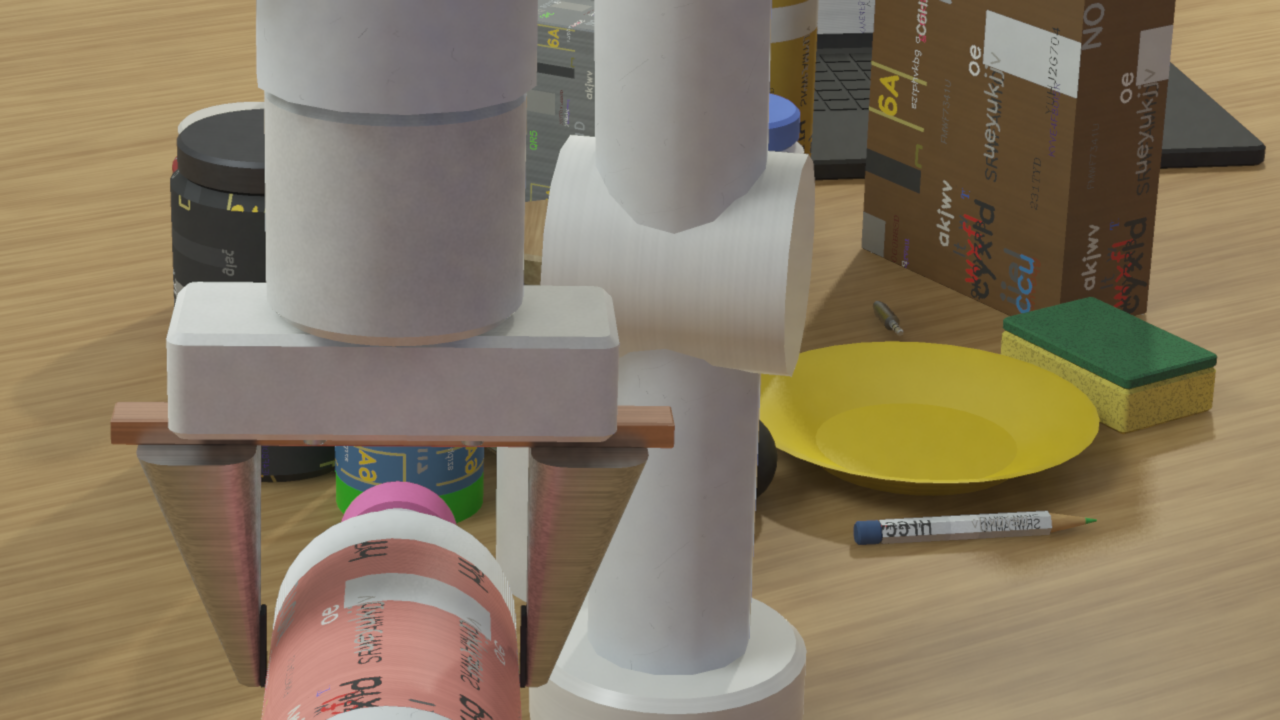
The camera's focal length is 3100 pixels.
What is the distance between the pencil at pixel (963, 527) and pixel (738, 157), measured point to point? (Unit: feet) Answer in JSON. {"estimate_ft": 1.0}
Nearer to camera: pixel (206, 656), or the plate at pixel (925, 416)? Answer in JSON. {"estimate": "pixel (206, 656)"}
How far away from the viewer does the pencil at pixel (963, 527) sit? (Unit: feet) Answer in JSON. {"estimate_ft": 4.3}
How far off is the plug at pixel (887, 317) from whoever took this picture? (Unit: feet) Answer in JSON. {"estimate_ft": 5.0}
What is the depth value of the sponge at pixel (1115, 362)? (Unit: feet) Answer in JSON. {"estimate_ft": 4.7}
how far apart the plate at pixel (925, 416) and the sponge at pixel (1115, 362)
(Unit: feet) Answer in JSON. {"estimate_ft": 0.3}
What distance is there between pixel (206, 656) and the plug at pixel (887, 317)? (Unit: feet) Answer in JSON. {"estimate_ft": 1.5}
